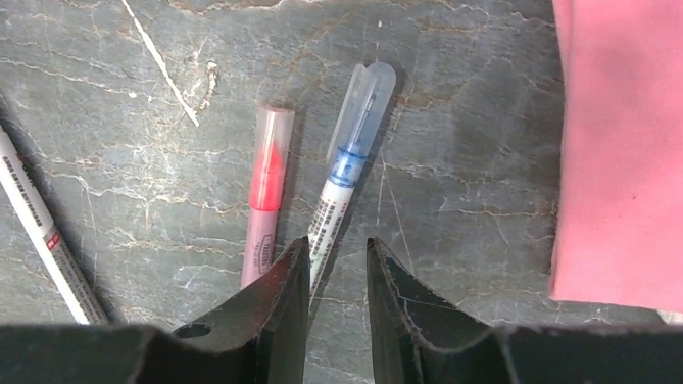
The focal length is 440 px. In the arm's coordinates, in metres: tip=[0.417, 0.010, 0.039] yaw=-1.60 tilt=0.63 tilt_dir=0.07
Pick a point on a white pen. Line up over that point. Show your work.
White pen: pixel (28, 203)
Going straight down, the gripper lands at: (342, 226)
Error right in the image ≈ -0.131 m
Error up in the image ≈ 0.005 m
Image right, in the arm's axes = (cos(yaw), sin(yaw)) = (cos(-1.60), sin(-1.60)) = (-0.029, -1.000)
Image up, in the arm's axes = (-sin(yaw), cos(yaw)) = (1.000, -0.029)
Move = error right × image right + error up × image up = -0.131 × (-0.029, -1.000) + 0.005 × (1.000, -0.029) = (0.009, 0.131) m
Target = tip + move = (0.417, 0.010) + (0.009, 0.131) = (0.426, 0.141) m
Distance to move = √(0.009² + 0.131²) = 0.131 m
Already lined up (within 0.02 m)? 0.131 ≥ 0.02, so no
